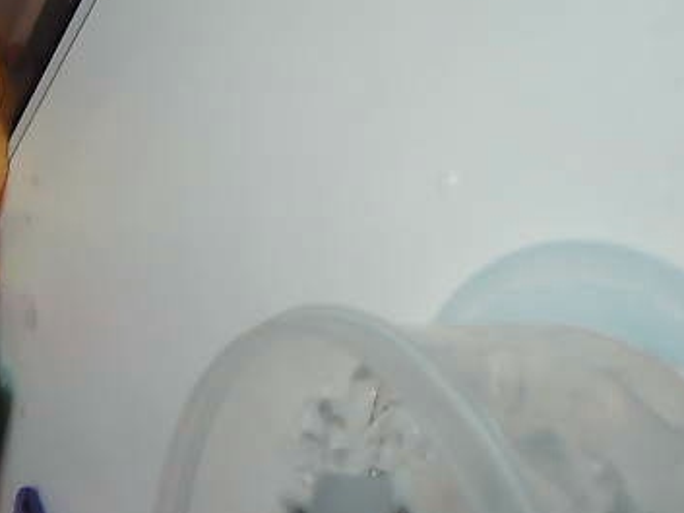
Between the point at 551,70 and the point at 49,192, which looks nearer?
the point at 551,70

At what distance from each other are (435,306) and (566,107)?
0.251 feet

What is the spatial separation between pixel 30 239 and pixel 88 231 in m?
0.13

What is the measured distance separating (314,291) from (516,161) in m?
0.11

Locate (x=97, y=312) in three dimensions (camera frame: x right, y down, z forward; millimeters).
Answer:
(-139, 31, 531)

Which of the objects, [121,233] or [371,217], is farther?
[121,233]

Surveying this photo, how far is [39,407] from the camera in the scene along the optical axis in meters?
0.63

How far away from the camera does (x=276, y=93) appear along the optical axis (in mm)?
349

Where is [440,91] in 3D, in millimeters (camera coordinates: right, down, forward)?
(30, -50, 261)

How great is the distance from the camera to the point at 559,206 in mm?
220

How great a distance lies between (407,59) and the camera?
27.6 cm

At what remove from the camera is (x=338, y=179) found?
12.23 inches

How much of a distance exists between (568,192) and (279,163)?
0.15 m

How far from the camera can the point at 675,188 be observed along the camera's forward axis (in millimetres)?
190

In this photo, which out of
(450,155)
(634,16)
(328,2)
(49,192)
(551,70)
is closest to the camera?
(634,16)

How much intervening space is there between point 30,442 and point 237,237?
1.138ft

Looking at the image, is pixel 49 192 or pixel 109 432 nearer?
pixel 109 432

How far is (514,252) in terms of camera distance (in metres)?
0.23

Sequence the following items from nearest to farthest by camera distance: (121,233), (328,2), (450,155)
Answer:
1. (450,155)
2. (328,2)
3. (121,233)

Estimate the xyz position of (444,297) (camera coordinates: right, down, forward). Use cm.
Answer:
(3.0, 1.2, 26.0)

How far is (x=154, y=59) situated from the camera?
0.46 m

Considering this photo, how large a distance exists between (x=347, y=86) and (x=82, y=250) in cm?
30.5

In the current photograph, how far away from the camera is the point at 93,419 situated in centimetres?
53.4
